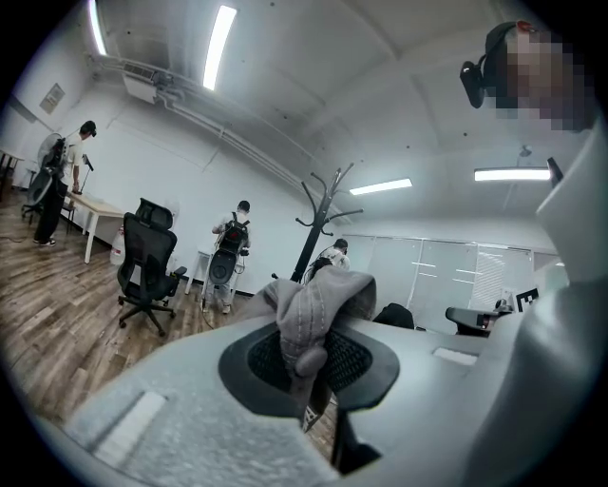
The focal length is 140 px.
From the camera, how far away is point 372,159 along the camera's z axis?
2819 millimetres

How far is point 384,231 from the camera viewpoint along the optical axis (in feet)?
10.836

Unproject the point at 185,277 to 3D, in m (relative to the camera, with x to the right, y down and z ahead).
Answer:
(-2.337, 0.723, 2.304)

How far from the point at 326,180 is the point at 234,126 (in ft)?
8.377

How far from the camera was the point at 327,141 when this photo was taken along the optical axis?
288.2cm

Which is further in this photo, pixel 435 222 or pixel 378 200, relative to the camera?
pixel 378 200

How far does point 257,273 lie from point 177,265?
1.694 meters

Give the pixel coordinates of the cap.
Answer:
(321, 303)

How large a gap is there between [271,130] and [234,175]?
1283mm

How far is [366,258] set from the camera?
336.4 cm

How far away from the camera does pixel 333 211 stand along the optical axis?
12.573 feet

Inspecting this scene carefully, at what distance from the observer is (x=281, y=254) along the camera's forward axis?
3.476 metres

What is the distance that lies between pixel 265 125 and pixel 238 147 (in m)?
0.828

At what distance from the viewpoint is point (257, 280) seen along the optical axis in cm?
316.3

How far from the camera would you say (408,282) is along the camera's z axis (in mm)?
2440

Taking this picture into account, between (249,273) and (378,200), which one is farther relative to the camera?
(378,200)

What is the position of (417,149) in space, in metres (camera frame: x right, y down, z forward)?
(2.168, -1.743, 2.038)

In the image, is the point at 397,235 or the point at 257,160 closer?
the point at 257,160
